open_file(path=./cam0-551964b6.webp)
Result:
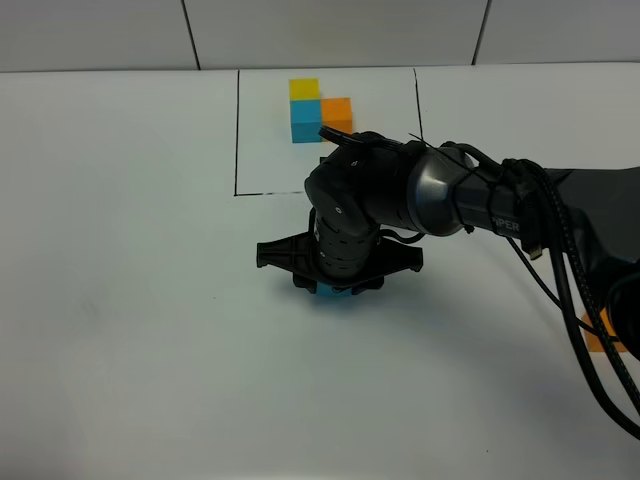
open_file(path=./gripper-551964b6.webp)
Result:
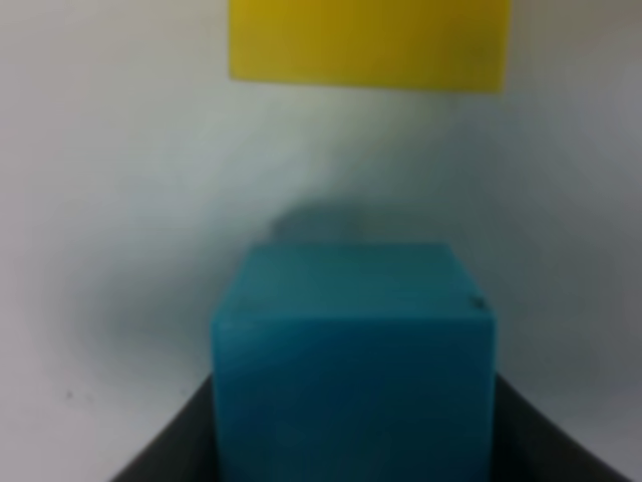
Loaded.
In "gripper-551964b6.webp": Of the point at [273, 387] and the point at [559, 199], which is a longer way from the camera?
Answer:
the point at [559, 199]
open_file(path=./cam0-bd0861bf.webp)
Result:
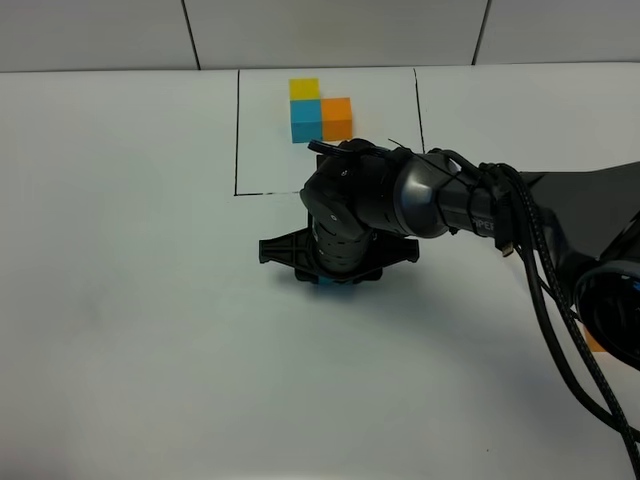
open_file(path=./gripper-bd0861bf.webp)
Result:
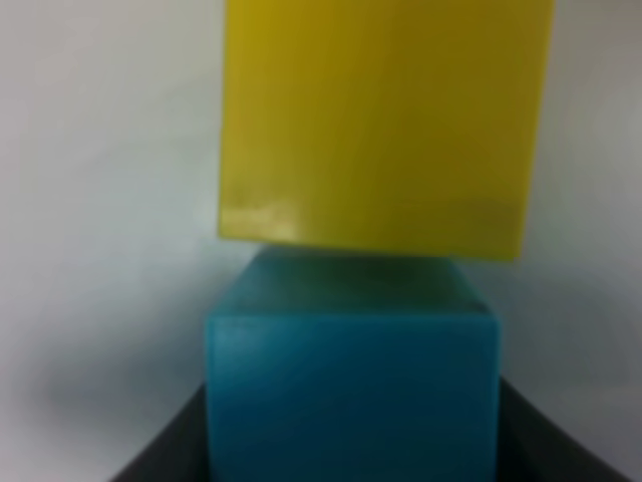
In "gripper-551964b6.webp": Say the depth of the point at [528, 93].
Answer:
roughly 0.129 m
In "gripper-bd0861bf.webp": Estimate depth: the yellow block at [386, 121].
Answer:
roughly 0.085 m
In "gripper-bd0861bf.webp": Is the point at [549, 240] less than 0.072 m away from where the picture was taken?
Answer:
nope
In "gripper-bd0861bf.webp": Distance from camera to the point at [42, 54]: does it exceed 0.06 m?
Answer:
yep
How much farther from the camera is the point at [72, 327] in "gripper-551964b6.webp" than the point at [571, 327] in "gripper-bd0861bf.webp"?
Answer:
0.032 m
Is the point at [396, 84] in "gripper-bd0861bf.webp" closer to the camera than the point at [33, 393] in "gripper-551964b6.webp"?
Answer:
yep
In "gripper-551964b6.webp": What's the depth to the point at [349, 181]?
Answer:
roughly 0.137 m
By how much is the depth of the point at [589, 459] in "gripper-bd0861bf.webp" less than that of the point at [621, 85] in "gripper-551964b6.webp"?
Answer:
0.040 m
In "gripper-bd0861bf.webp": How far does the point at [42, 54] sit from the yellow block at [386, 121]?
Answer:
roughly 0.074 m
